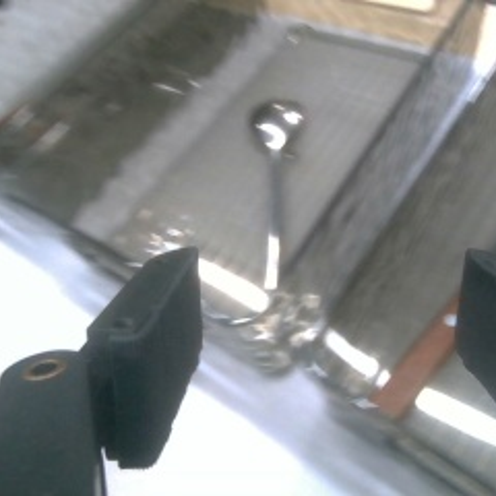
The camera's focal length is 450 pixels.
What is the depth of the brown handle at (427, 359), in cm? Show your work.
Physical size ≈ 1.5 cm
Endpoints: (413, 347), (438, 368)
Size in pixels = √((438 − 413)² + (368 − 347)²) = 33 px
Distance from the camera = focal length × physical size / size in pixels = 450 × 1.5 / 33 = 20.5 cm
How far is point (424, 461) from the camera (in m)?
0.186
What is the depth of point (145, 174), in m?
0.313
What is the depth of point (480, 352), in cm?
9.0
